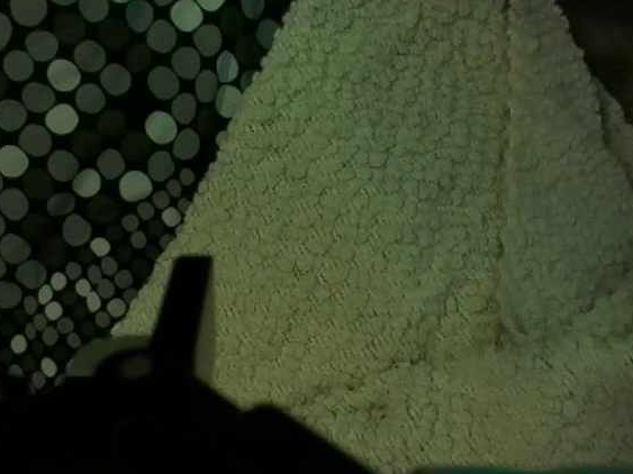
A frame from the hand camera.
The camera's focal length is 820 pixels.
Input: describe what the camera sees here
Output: A dim, greenish view of a nubbly, pale fabric lying over a dark surface with light dots, with a dark gripper silhouette at the lower left.
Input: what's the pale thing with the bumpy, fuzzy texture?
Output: a fleece-like cloth
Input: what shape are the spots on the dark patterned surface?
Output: round
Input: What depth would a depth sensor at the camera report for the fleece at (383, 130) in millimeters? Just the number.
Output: 564
